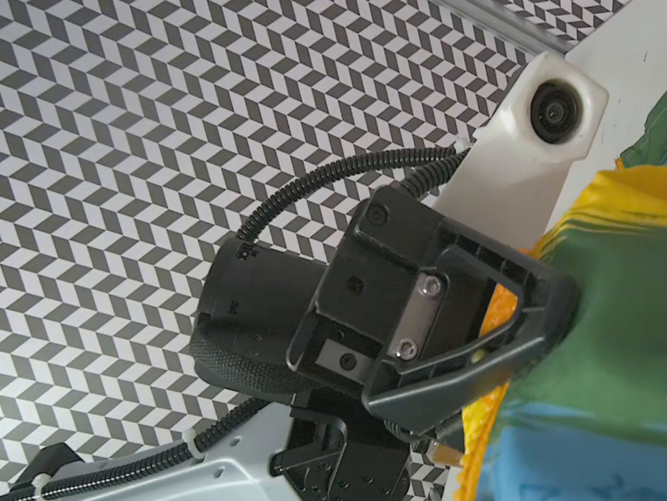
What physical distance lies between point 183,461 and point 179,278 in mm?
534

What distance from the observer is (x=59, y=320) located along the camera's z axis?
787mm

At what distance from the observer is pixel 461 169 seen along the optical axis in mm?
186

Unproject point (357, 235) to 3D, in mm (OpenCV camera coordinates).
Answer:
(11, -5, 172)

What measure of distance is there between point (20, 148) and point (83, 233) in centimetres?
12.7

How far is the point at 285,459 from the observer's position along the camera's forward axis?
261mm

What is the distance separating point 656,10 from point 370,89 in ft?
1.442

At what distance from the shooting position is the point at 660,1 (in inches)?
20.24

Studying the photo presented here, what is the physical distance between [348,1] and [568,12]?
35.6cm

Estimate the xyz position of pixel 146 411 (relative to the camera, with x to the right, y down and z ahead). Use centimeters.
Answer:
(-26.6, 23.1, 80.0)

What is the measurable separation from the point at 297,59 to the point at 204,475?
655mm

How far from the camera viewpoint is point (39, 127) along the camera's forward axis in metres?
0.783

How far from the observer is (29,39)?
78.2cm

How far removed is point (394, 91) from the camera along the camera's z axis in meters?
0.805

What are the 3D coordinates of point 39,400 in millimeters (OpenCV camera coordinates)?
(-393, 201, 788)

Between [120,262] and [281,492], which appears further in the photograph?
[120,262]

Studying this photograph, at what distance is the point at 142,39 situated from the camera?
0.789 meters

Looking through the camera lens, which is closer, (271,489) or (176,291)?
(271,489)

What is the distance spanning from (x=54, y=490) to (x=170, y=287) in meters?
0.478

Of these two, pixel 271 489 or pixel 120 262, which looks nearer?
pixel 271 489

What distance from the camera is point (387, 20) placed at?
0.799 m
